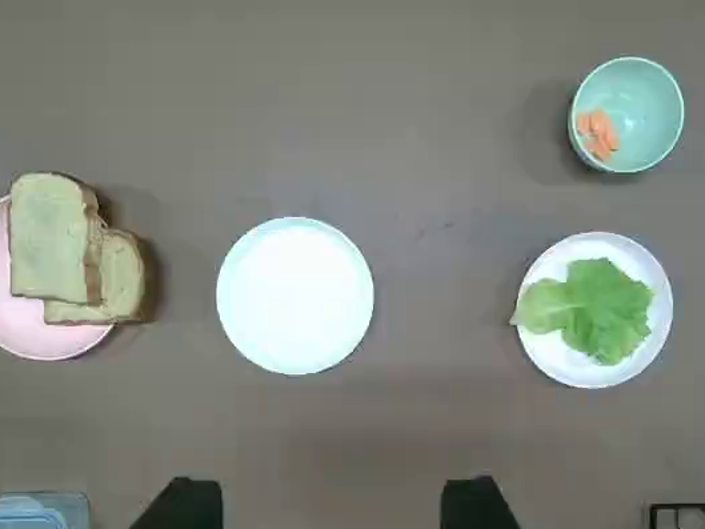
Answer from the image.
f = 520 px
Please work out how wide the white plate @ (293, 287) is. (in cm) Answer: 18.4 centimeters.
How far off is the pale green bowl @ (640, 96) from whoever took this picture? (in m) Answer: 0.566 meters.
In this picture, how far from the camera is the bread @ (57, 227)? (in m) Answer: 0.568 meters.
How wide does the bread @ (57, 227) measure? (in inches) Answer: 4.2 inches.
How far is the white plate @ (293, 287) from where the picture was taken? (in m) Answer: 0.615 meters.
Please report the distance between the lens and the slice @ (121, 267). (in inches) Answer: 22.5 inches.
